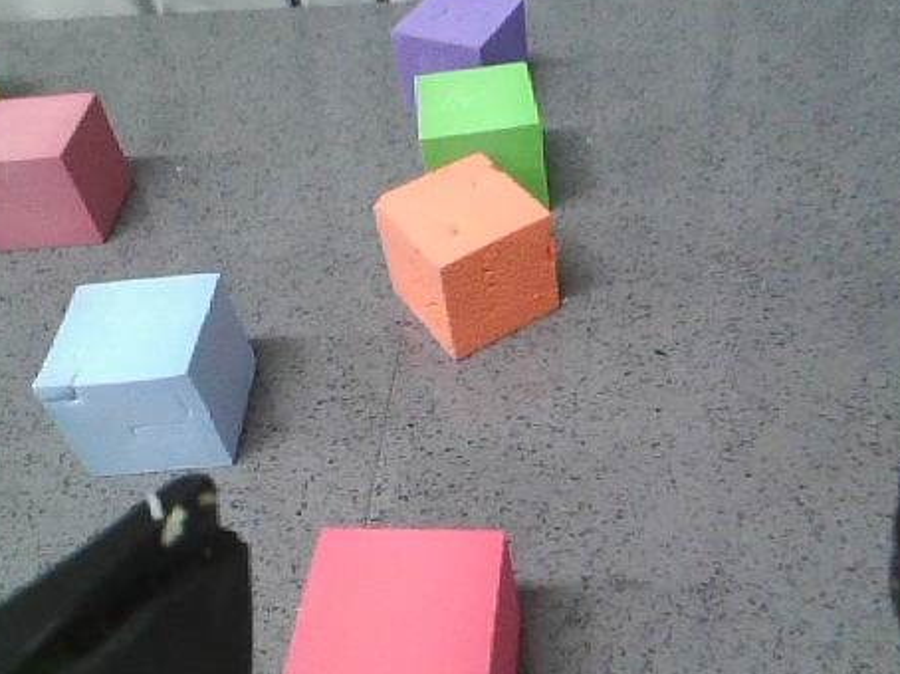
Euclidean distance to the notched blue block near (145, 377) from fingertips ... 312 mm
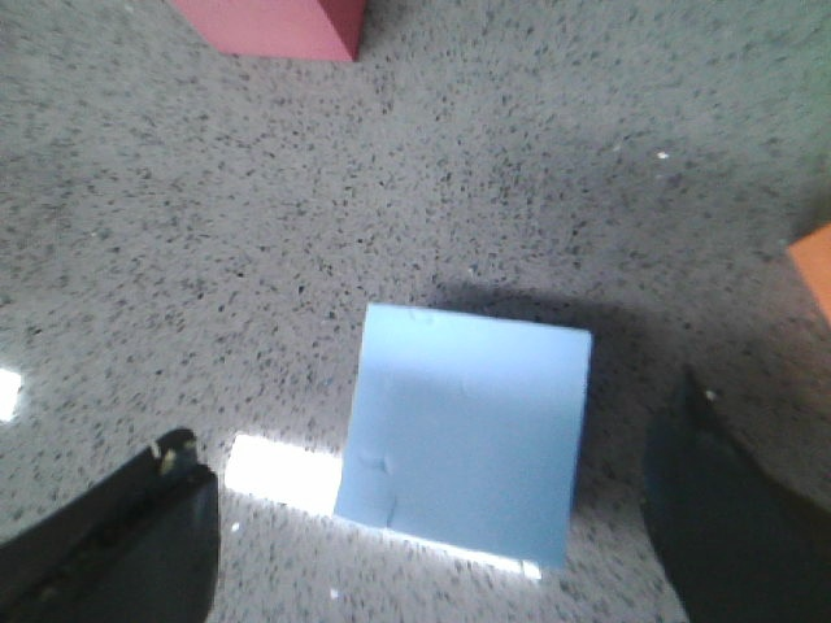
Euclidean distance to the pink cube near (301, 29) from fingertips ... 182 mm
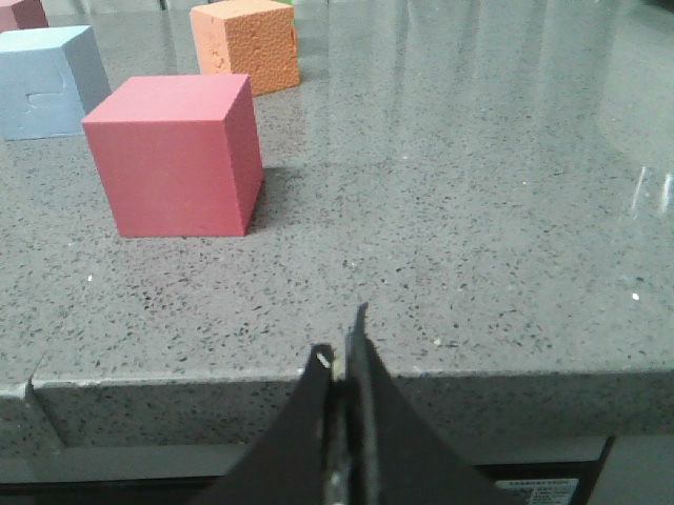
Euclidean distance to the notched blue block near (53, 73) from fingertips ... 328 mm
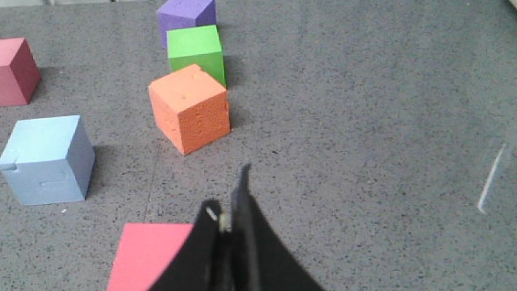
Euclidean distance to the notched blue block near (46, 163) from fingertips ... 327 mm
